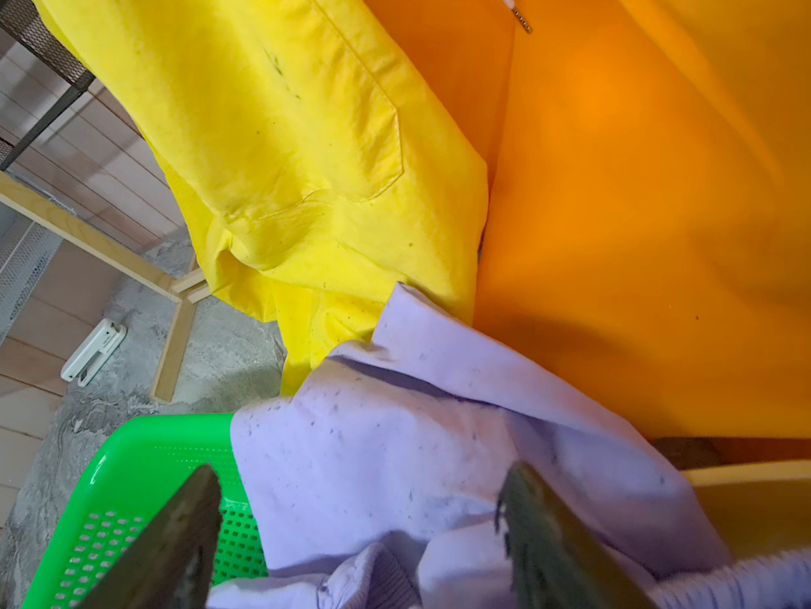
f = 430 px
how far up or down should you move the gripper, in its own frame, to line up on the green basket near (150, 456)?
23.4 cm down
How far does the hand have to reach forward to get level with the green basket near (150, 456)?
about 19.4 cm
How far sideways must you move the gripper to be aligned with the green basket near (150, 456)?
18.7 cm to the left
